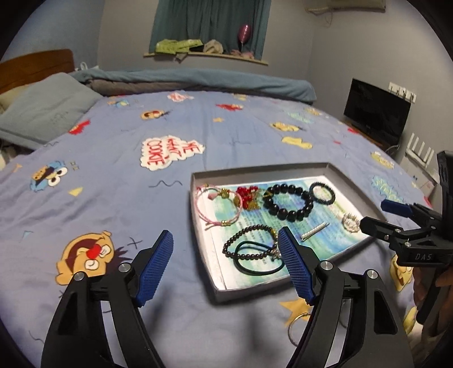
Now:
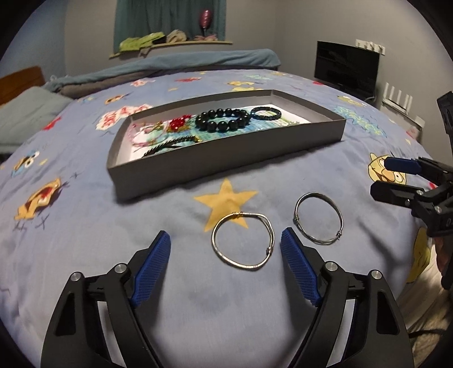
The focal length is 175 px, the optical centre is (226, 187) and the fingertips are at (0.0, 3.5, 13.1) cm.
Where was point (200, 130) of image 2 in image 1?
[270, 212]
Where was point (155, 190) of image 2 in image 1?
[248, 296]
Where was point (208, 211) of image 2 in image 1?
[289, 314]
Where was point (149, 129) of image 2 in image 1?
[213, 193]
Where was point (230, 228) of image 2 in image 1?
[301, 323]
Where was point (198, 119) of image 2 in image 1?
[266, 195]
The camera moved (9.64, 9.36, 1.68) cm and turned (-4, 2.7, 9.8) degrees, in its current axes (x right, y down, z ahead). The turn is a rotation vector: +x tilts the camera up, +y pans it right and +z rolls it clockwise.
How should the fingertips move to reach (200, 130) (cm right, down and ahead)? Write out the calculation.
Match in image 1: (270, 212)
Lens distortion: small
With the camera's turn undone = (270, 212) rotated by (4, -2.7, -9.8) degrees = (264, 192)
Parallax in x = 264 - 200 = 64 px
Pixels from centre = 264 - 226 = 38 px
Depth = (focal length * move right - pixels from centre * move ahead) / parallax = (175 * 9.64 - 38 * 1.68) / 64 = (1687 - 63.84) / 64 = 1623.16 / 64 = 25.4 cm
Right of the camera ≈ -3.9 cm
Down from the camera ≈ -8.7 cm
From the fingertips = (right, down, depth) - fingertips = (-3.9, -8.7, 25.4) - (0.0, 3.5, 13.1) = (-3.9, -12.2, 12.3) cm
Between the fingers? no
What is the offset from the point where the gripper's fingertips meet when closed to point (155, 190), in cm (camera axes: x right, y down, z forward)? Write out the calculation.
Match in image 1: (248, 296)
Lens distortion: too large to triangulate
Depth ≈ 14.7 cm
Right of the camera ≈ -6.4 cm
Down from the camera ≈ 0.3 cm
From the fingertips = (right, down, depth) - fingertips = (-6.4, 0.3, 14.7) - (0.0, 3.5, 13.1) = (-6.4, -3.2, 1.6) cm
Between the fingers? no
